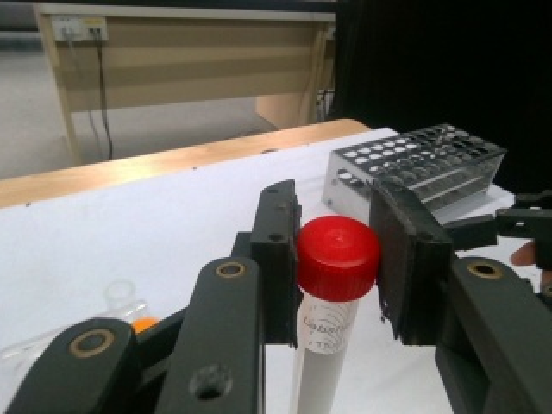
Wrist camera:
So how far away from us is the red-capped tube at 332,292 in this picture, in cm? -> about 9.4 cm
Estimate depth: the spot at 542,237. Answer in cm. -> about 24.6 cm
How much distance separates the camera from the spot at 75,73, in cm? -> about 141.0 cm
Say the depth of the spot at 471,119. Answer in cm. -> about 114.5 cm
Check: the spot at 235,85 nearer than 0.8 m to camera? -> no
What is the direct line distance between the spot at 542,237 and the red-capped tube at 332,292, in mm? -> about 227 mm
